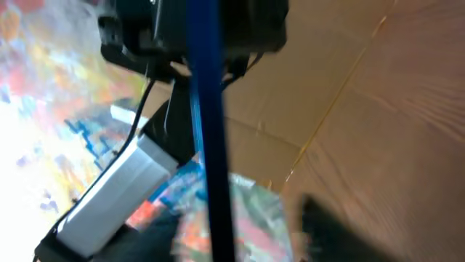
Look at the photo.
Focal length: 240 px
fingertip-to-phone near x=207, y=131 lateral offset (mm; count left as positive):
+5
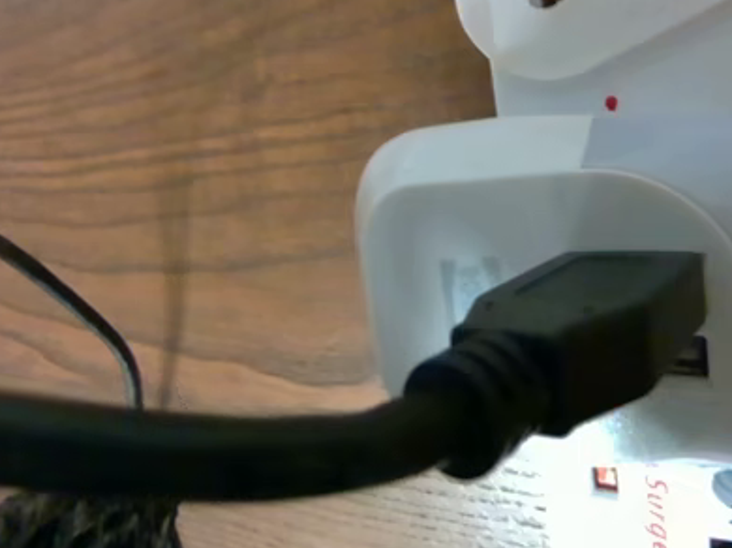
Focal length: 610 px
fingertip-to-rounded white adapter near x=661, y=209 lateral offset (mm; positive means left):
-22
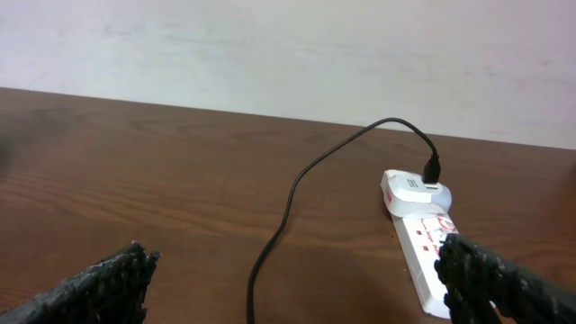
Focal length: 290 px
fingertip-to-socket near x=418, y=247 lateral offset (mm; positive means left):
-135
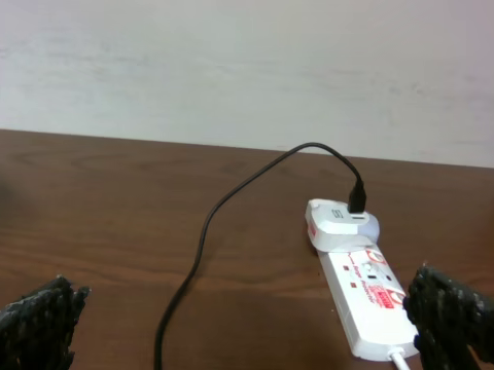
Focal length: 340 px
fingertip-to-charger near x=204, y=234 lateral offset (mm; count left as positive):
+34
